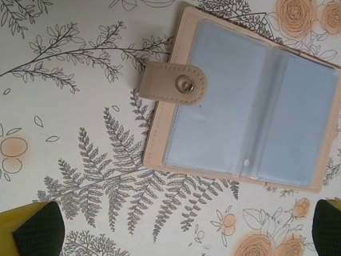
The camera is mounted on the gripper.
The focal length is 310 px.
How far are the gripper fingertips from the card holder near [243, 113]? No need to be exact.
0.13 m.
